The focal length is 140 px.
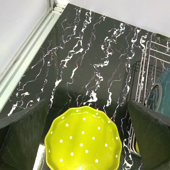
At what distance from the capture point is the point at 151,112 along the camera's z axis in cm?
10.3

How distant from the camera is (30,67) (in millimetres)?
467

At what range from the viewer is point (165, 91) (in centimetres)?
29.9

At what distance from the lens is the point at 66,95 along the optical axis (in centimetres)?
43.8

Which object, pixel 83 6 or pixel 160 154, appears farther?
pixel 83 6

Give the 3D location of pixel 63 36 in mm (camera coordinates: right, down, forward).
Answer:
(-85, -188, 546)

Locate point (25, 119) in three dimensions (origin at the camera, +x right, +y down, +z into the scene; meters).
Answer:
(-0.042, 0.024, 0.098)

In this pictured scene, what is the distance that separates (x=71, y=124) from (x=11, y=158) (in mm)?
299

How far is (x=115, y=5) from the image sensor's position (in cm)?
58.6

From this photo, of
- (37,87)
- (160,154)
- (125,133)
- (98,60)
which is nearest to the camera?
(160,154)

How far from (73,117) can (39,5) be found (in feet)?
1.596

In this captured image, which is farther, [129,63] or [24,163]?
[129,63]

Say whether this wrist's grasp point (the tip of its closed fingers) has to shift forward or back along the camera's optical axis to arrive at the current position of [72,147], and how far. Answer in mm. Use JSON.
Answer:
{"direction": "forward", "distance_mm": 197}

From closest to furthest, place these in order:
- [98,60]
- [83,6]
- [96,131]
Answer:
1. [96,131]
2. [98,60]
3. [83,6]

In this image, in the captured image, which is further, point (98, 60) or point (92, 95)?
point (98, 60)

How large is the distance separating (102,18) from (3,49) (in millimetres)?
428

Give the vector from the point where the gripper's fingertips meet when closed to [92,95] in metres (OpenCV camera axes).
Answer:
(0.019, 0.013, 0.300)

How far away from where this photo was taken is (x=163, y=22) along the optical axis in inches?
22.87

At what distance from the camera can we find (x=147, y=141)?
100 mm

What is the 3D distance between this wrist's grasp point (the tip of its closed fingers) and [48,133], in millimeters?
231

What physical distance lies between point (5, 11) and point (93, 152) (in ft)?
1.538

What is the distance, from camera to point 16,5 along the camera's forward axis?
0.447 meters

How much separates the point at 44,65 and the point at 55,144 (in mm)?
262

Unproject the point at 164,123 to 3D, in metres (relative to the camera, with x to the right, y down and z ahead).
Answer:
(0.049, 0.023, 0.082)

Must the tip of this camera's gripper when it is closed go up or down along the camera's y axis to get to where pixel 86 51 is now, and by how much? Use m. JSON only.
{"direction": "up", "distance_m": 0.150}

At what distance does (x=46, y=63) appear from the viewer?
1.576 ft

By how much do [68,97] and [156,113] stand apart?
13.80 inches
